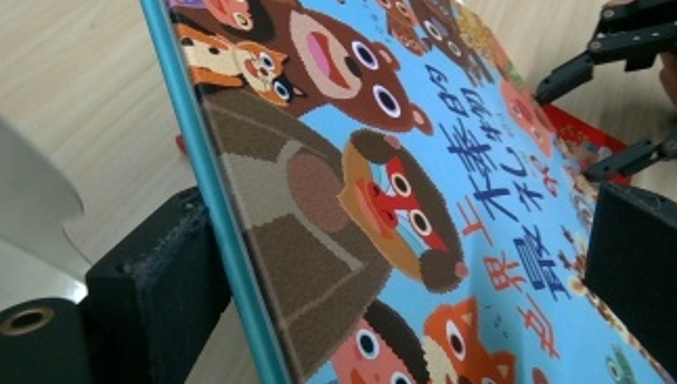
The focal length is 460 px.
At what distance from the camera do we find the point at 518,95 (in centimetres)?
26.3

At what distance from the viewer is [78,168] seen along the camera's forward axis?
0.828 feet

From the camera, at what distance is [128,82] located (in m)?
0.284

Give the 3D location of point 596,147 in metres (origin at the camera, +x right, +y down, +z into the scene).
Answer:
(0.175, -0.030, 0.295)

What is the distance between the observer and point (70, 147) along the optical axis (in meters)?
0.258

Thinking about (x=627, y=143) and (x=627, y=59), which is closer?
(x=627, y=59)

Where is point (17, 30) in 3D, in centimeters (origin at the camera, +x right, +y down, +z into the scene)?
(-19.8, -10.0, 29.3)

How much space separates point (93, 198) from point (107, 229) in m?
0.020

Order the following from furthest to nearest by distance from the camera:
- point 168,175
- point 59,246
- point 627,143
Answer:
1. point 627,143
2. point 168,175
3. point 59,246

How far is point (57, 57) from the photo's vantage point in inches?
11.25

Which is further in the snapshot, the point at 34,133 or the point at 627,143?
the point at 627,143

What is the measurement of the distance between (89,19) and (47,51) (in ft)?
0.114

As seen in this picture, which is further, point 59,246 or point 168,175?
point 168,175

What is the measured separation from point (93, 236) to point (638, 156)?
0.295 meters

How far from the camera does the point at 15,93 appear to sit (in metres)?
0.270

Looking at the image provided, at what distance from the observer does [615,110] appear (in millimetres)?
331

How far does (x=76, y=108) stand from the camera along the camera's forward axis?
0.270 m

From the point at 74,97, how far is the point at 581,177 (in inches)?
12.04

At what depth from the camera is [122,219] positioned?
24.2 cm

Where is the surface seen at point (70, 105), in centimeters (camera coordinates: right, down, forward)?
(-15.3, -5.0, 27.1)

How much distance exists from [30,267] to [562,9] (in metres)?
0.428

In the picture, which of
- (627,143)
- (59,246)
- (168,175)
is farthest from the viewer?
(627,143)

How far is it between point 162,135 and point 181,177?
3.1 cm
